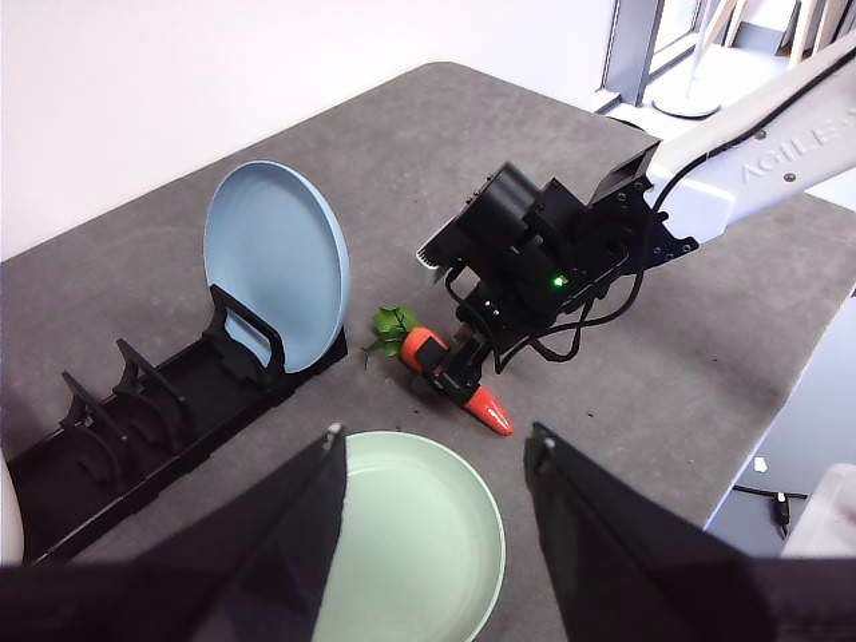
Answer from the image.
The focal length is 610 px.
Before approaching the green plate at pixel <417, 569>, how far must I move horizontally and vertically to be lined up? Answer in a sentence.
The lateral and vertical move bringing the gripper in line with the green plate at pixel <417, 569> is 1.5 cm left and 27.2 cm down.
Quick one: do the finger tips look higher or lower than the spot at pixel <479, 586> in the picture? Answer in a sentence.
In the picture, the finger tips appear higher than the spot at pixel <479, 586>.
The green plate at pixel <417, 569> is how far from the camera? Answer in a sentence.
In camera coordinates, the green plate at pixel <417, 569> has a depth of 47.1 cm.
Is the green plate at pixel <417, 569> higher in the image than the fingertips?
No.
